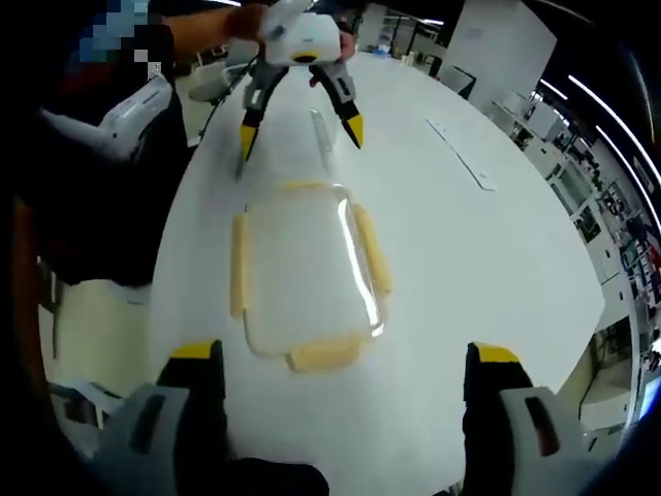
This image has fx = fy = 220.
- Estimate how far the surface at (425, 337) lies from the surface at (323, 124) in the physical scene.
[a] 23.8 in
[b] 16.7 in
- [b]
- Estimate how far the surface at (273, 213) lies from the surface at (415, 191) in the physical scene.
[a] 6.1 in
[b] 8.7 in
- [b]
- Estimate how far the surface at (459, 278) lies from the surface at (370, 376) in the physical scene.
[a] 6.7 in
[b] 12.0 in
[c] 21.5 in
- [a]
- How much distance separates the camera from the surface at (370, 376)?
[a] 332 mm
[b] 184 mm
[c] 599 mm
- [b]
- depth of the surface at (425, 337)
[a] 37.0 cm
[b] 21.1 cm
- [b]
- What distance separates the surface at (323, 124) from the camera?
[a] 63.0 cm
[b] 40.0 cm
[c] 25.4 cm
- [b]
